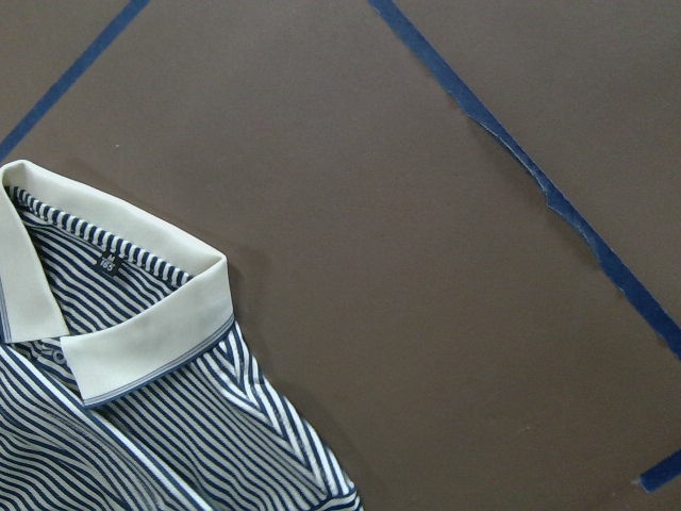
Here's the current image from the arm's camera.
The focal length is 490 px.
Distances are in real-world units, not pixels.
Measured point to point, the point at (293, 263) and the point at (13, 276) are 17.4 cm apart.
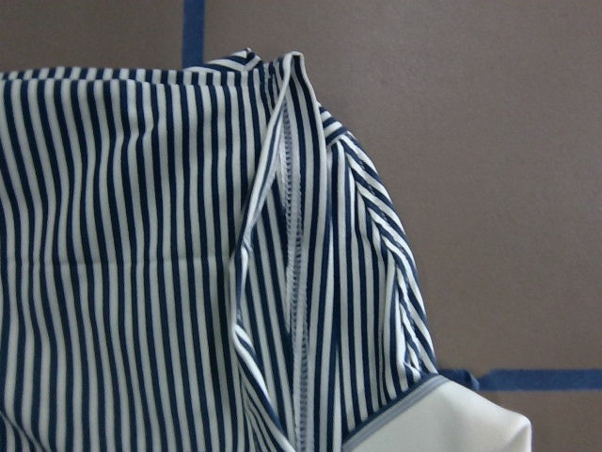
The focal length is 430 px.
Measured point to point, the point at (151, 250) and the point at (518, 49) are 20.0 cm apart.
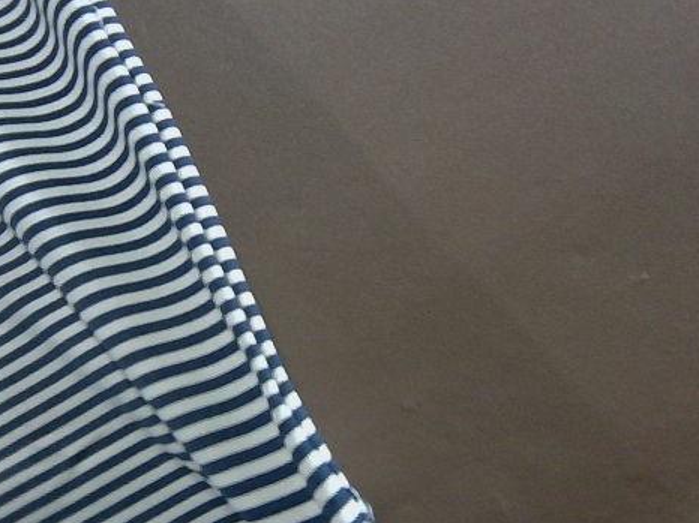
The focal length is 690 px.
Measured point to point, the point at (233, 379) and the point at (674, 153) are 14.0 cm apart.
